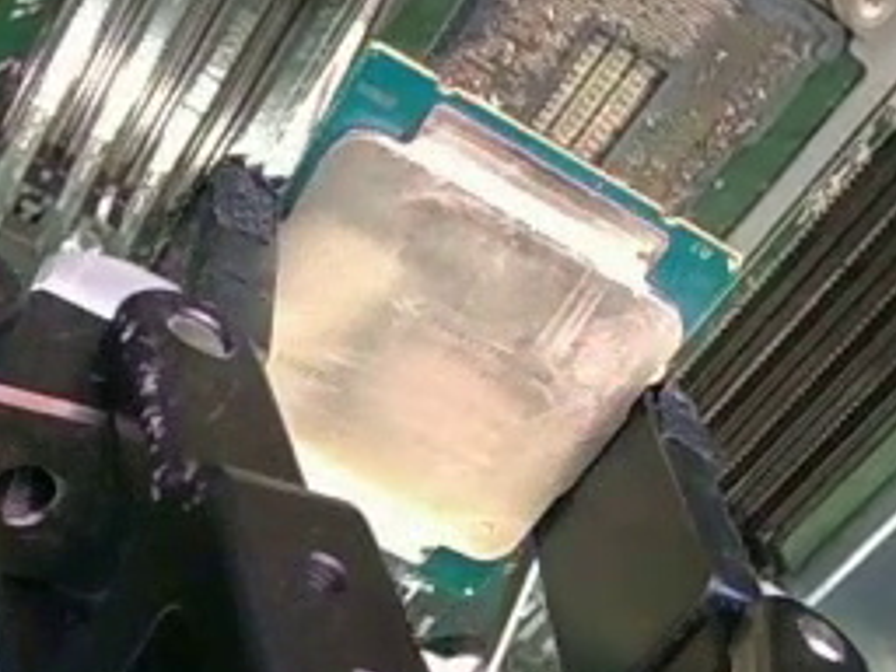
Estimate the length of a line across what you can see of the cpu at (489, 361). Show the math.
Physical size ≈ 4.1 cm
Opposite edges: (281, 238), (612, 433)
Apparent size = √((612 - 281)² + (433 - 238)²) = 384 px
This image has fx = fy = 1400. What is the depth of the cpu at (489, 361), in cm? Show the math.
Depth = focal length · physical size / apparent size = 1400 · 4.1 / 384 = 14.9 cm
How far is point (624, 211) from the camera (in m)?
0.140
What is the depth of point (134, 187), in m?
0.222
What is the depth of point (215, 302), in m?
0.124
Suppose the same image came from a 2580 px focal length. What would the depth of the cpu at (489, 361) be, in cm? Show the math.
Depth = focal length · physical size / apparent size = 2580 · 4.1 / 384 = 27.5 cm
